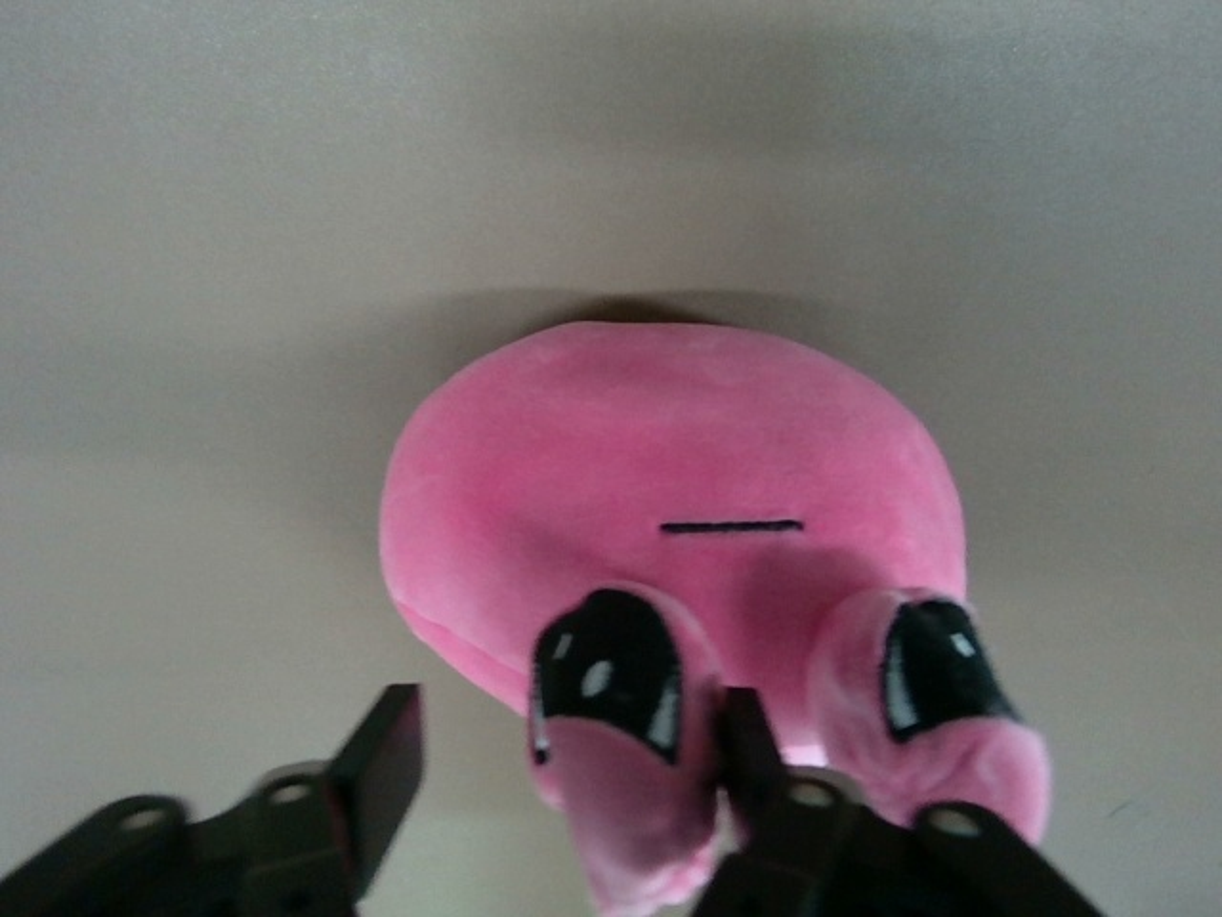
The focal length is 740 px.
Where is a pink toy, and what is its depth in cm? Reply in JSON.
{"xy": [642, 516], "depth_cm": 18.4}
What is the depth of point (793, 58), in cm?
24.4
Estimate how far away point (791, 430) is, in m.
0.192
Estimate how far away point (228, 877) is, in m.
0.102
